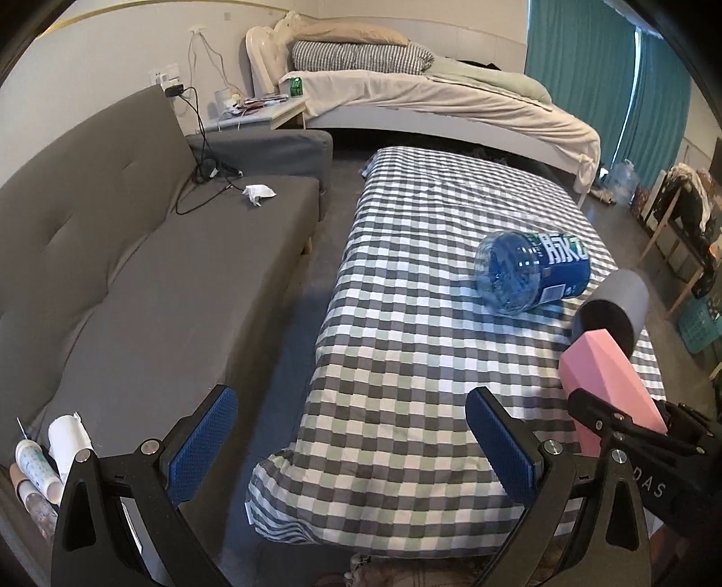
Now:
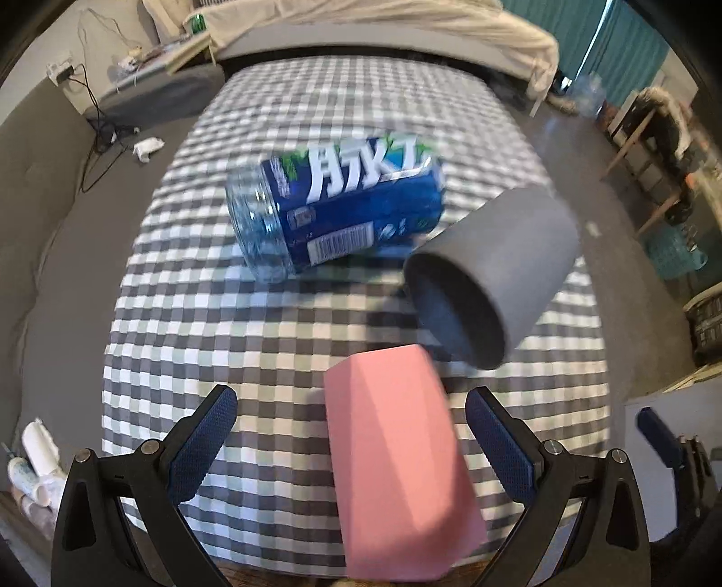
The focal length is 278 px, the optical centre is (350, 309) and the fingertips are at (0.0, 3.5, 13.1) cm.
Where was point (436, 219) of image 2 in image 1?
[584, 287]
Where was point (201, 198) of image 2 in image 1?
[418, 246]
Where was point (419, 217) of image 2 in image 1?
[580, 285]
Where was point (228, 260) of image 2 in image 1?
[458, 297]
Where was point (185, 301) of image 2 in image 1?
[430, 320]
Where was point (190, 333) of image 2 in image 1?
[440, 344]
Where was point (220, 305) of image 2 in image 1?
[462, 327]
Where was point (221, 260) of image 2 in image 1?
[452, 296]
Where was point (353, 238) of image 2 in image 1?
[557, 291]
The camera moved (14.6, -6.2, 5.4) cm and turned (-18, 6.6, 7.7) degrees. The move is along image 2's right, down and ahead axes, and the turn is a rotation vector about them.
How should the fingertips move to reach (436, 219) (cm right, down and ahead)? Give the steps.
Match in image 1: (584, 287)
Lens distortion: too large to triangulate
Estimated depth ≈ 14.5 cm
Right of the camera ≈ 4.8 cm
Down from the camera ≈ -5.1 cm
Offset = (right, down, depth) − fingertips = (4.8, -5.1, 14.5) − (0.0, 3.5, 13.1) = (4.8, -8.6, 1.4) cm
Would the fingertips close on that exact spot? no
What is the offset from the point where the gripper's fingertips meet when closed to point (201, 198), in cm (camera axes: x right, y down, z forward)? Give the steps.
Match in image 1: (418, 246)
Lens distortion: too large to triangulate
Estimated depth ≈ 19.2 cm
Right of the camera ≈ -12.2 cm
Down from the camera ≈ -9.1 cm
Offset = (right, down, depth) − fingertips = (-12.2, -9.1, 19.2) − (0.0, 3.5, 13.1) = (-12.2, -12.6, 6.1) cm
Would the fingertips close on that exact spot? no
